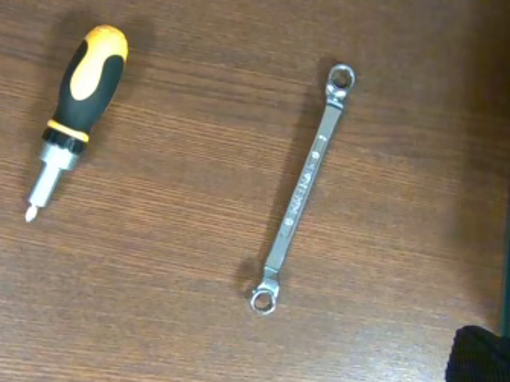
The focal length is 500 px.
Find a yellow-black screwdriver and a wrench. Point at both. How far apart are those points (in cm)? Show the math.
Yellow-black screwdriver: at (90, 79), depth: about 27.1 cm
Wrench: at (341, 79), depth: about 32.6 cm
Offset in the image plane: about 15.2 cm
Depth offset = 32.6 - 27.1 = 5.5 cm
Total distance = sqrt(offset in the image plane^2 + depth offset^2) = sqrt(15.2^2 + 5.5^2) = 16.2 cm
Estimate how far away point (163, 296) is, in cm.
30.1
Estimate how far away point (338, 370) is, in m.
0.315
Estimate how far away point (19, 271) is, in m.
0.289
